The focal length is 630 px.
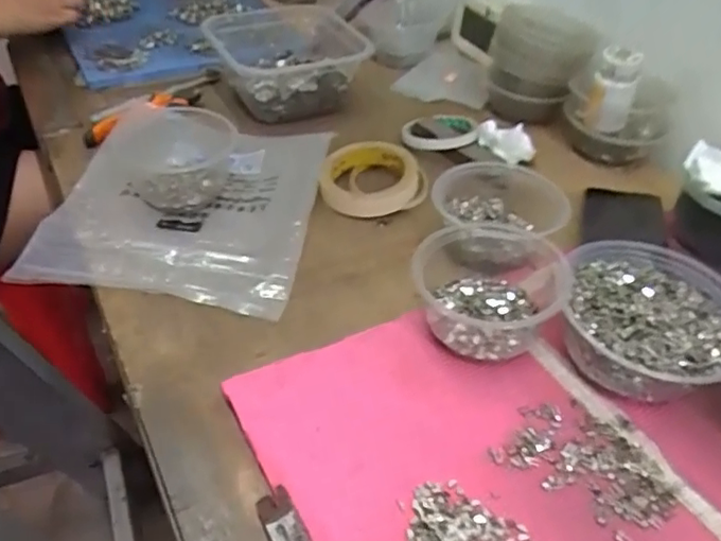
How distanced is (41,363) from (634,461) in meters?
0.728

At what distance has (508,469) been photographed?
0.411 metres

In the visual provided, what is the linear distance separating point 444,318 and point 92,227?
0.327 metres

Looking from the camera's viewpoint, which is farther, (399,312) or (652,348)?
(399,312)

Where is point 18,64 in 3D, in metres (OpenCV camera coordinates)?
(-0.414, -0.250, 0.765)

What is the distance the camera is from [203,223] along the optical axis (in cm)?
59.0

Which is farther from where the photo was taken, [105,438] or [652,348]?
[105,438]

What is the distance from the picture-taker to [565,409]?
0.444 metres

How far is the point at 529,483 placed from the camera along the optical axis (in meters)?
0.405

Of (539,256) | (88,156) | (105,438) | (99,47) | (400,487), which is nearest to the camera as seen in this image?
(400,487)

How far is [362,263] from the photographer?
56.1cm

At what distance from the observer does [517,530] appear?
14.84 inches

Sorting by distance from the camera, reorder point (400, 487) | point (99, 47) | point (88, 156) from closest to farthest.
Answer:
point (400, 487), point (88, 156), point (99, 47)

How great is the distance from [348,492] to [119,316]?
0.231m

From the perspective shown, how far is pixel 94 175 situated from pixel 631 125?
1.879ft

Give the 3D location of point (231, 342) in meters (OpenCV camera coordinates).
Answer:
(-0.100, 0.056, 0.492)

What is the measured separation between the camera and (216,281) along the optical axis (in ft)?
1.768

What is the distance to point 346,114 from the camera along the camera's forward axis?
740mm

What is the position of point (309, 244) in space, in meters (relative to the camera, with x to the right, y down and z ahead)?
(-0.047, -0.024, 0.573)

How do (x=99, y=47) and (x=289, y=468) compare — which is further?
(x=99, y=47)

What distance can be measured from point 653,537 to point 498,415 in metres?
0.118

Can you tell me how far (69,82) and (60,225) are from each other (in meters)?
0.285

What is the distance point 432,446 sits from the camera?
422mm
